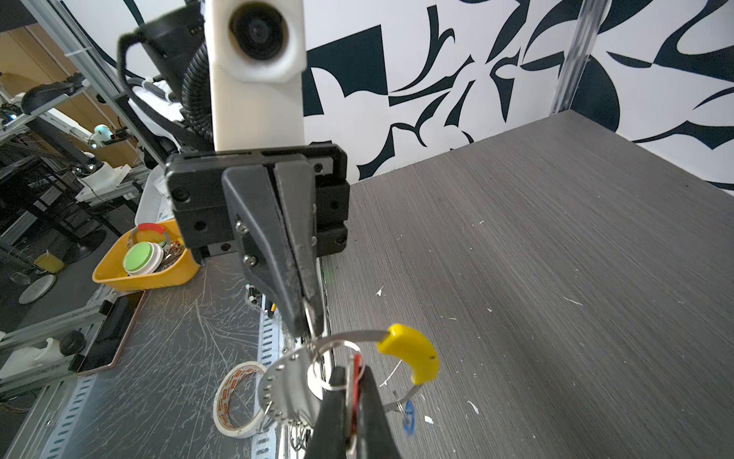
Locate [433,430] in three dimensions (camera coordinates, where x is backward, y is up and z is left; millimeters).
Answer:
(-329, -237, -107)

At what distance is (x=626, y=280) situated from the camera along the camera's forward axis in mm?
385

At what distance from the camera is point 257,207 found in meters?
0.117

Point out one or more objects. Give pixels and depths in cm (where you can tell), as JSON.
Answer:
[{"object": "blue key", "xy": [410, 415]}, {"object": "red key", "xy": [356, 389], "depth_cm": 7.8}, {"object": "yellow bin", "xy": [146, 262], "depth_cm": 60.1}, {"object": "phone", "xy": [107, 333], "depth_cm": 54.6}, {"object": "keyring", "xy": [285, 377]}, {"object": "tape roll", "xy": [234, 400], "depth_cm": 40.4}]

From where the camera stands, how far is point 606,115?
2.036 feet

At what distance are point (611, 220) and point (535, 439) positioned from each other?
14.76 inches

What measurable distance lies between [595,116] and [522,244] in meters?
0.460

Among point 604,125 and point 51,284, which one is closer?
point 604,125

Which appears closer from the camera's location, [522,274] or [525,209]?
[522,274]

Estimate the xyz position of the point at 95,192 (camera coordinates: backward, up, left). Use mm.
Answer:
(-966, 139, 952)

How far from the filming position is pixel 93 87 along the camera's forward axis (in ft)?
1.616

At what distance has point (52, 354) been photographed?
536mm

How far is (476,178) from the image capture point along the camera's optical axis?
1.952 ft

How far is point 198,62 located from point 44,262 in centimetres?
309.1

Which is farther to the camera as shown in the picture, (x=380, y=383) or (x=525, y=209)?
(x=525, y=209)

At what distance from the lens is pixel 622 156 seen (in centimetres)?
53.4

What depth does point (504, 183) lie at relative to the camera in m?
0.565

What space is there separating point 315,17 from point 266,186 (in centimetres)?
53.8
